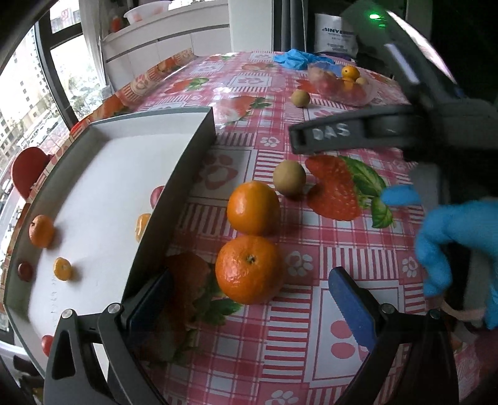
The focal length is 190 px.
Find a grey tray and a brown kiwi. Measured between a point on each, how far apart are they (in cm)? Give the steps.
Grey tray: pixel (174, 187), depth ≈ 12.9 cm
Brown kiwi: pixel (289, 178), depth ≈ 13.6 cm
Difference across the image ≈ 8.3 cm
Depth difference = 13.6 − 12.9 = 0.7 cm
Total distance = √(difference across the image² + depth difference²) = √(8.3² + 0.7²) = 8.3 cm
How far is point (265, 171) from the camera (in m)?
0.168
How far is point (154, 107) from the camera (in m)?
0.265
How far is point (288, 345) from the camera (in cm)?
9.5
